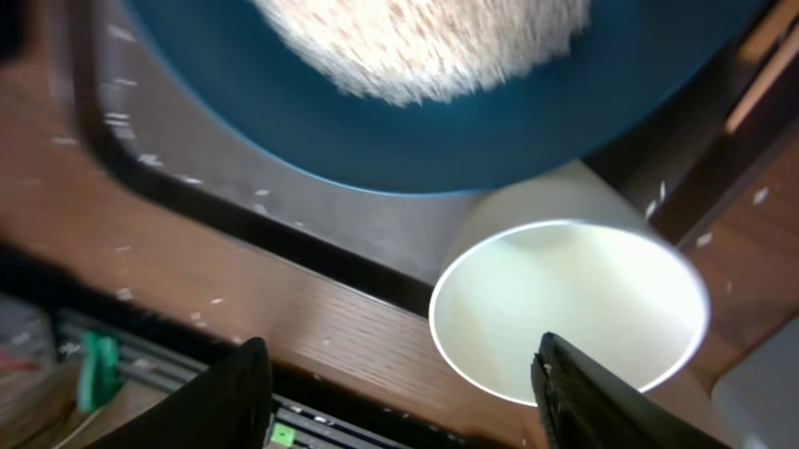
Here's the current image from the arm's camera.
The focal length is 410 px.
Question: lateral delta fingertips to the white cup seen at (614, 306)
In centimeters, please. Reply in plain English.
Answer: The horizontal offset in the image from the tool tip to the white cup seen at (614, 306) is 7.8 cm to the right.

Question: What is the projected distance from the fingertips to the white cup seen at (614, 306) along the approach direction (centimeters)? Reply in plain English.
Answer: Ignoring sideways offset, the white cup seen at (614, 306) is ahead of the fingertips along the approach axis by 4.7 cm.

